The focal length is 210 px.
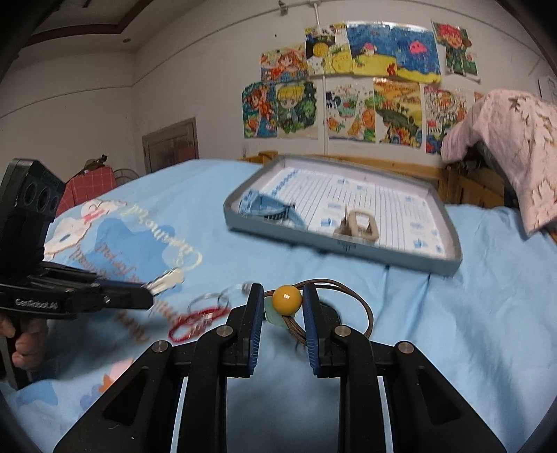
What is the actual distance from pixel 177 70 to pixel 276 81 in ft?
3.44

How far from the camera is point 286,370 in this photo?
0.14 metres

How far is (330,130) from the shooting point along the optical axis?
1059mm

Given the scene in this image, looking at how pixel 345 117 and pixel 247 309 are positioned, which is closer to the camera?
pixel 247 309

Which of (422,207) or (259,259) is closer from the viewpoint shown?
(259,259)

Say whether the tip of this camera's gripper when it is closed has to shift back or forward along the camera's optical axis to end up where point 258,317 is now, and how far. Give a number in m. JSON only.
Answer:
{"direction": "back", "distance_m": 0.036}

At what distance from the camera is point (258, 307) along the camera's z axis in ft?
0.32

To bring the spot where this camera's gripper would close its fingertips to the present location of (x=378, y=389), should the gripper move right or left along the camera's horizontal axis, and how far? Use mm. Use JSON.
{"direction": "right", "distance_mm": 29}

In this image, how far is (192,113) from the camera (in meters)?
1.41

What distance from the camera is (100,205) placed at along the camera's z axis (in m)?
0.35

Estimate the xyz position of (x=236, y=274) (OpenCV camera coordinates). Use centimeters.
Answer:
(-5.4, 4.8, 25.4)

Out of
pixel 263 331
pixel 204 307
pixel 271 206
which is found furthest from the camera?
pixel 271 206

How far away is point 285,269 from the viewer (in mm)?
261

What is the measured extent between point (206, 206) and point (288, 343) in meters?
0.28

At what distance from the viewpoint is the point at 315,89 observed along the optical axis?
3.227 feet

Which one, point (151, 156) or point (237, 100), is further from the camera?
point (151, 156)

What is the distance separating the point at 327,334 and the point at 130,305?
0.457 ft

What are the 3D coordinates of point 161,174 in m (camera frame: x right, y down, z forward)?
(-0.311, -0.159, 0.483)

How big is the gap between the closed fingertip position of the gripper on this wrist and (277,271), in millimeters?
129

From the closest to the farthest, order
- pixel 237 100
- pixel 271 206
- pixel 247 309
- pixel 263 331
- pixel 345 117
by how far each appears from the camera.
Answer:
pixel 247 309 < pixel 263 331 < pixel 271 206 < pixel 345 117 < pixel 237 100

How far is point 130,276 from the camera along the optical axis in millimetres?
222

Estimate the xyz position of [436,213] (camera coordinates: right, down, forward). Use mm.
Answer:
(291, -41, 323)

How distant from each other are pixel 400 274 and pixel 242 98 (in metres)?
1.40

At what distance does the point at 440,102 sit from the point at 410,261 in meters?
1.08

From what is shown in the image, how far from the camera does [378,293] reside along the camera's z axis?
0.698 ft

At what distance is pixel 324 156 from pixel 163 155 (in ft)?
5.09

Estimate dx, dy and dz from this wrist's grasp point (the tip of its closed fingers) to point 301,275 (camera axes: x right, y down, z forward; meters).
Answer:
(0.024, 0.011, 0.121)
